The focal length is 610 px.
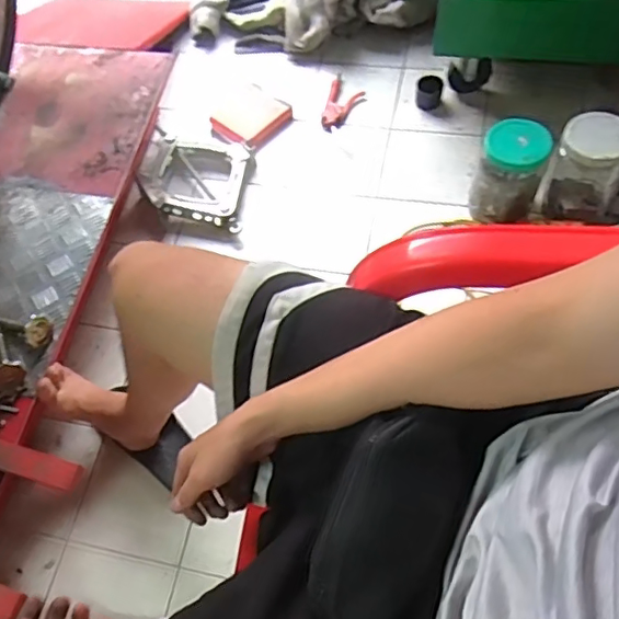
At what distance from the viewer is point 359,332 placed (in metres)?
0.549

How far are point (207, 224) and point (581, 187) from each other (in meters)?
0.725

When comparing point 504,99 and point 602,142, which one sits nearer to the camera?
point 602,142

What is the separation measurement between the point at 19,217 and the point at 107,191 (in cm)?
16.2

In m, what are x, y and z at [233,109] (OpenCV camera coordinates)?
(-0.171, -0.446, 1.393)

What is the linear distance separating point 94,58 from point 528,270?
1.077m

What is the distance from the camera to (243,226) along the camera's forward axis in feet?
4.070

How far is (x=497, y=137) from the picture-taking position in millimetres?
1101

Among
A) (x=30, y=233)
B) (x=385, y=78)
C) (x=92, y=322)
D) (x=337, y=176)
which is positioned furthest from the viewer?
(x=385, y=78)

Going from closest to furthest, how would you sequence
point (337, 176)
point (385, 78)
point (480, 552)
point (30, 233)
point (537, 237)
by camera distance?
point (480, 552) → point (537, 237) → point (30, 233) → point (337, 176) → point (385, 78)

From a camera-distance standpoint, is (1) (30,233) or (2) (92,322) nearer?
(1) (30,233)

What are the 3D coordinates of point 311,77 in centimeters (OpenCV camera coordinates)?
(0.2, -51.4, 140.5)

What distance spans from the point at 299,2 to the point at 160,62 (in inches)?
16.52

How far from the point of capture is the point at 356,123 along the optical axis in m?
1.381

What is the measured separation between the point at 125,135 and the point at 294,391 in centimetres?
83.2

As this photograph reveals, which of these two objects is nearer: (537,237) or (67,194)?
(537,237)

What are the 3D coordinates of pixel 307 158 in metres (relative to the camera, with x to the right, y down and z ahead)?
(-0.007, -0.321, 1.338)

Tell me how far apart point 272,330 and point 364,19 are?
3.766 feet

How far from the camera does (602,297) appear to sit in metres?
0.356

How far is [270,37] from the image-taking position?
147.5 cm

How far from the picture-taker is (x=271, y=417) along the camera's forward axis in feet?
1.659

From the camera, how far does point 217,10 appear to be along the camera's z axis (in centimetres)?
148.2

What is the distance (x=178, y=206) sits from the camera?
1234 millimetres
